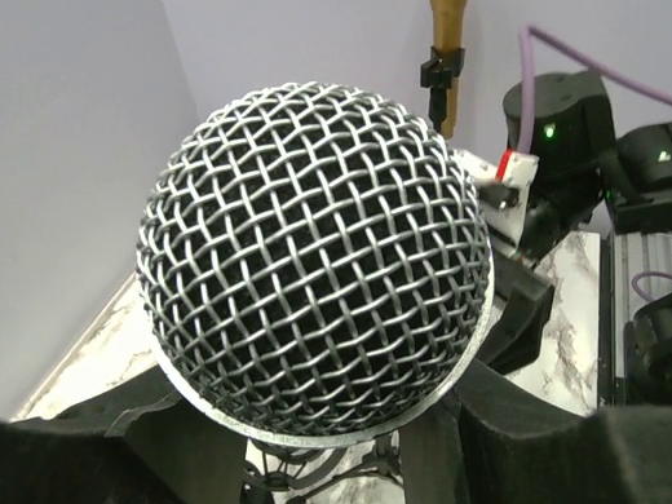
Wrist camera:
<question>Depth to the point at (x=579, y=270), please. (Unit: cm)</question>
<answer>Roughly 75.3 centimeters</answer>
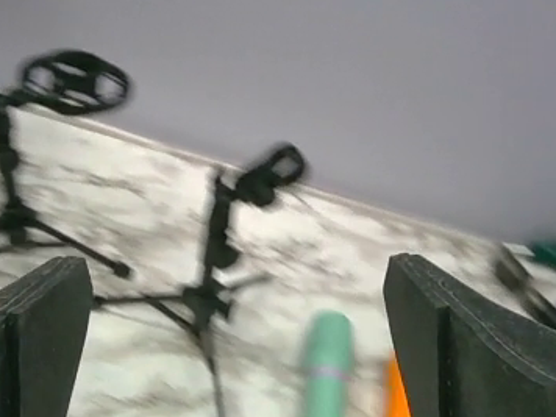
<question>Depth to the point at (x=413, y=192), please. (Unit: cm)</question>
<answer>Roughly 74.9 centimeters</answer>
